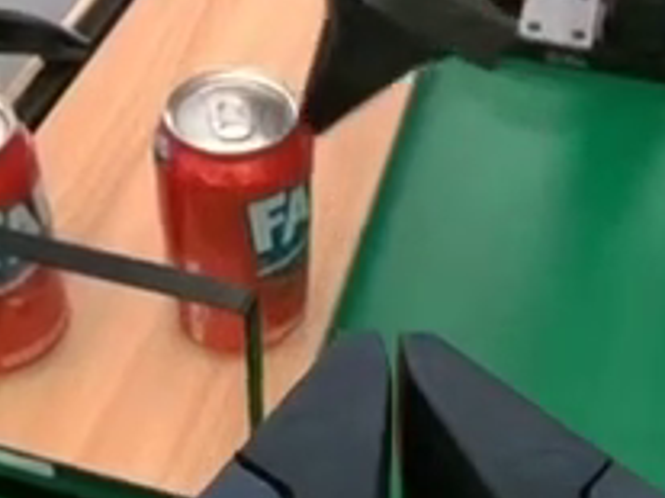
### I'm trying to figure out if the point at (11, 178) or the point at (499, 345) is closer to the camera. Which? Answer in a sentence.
That's the point at (11, 178).

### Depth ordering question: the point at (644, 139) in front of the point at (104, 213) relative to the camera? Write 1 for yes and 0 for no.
0

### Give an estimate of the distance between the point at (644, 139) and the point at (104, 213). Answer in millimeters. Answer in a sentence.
It's about 362 mm.

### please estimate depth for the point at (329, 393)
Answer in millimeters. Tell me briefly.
About 89 mm.

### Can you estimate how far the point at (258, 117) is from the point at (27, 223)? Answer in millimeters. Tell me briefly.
Straight line: 104 mm.

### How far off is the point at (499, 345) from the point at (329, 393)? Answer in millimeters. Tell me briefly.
~489 mm

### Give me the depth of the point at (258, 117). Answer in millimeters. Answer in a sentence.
It's 407 mm away.

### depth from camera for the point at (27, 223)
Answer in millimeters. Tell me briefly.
Looks like 419 mm.

